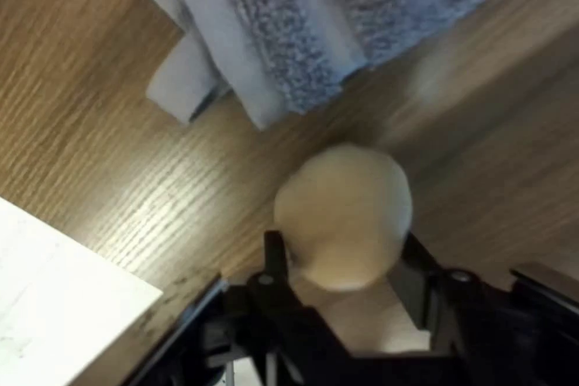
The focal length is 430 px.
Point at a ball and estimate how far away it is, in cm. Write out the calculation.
Location: (344, 216)
Endpoints: (276, 194), (405, 239)
Size in pixels = √((405 - 276)² + (239 - 194)²) = 137 px
Real size ≈ 5.0 cm
Depth = focal length · real size / size in pixels = 430 · 5.0 / 137 = 15.7 cm
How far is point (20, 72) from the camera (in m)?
0.15
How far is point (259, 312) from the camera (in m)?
0.10
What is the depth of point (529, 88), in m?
0.15
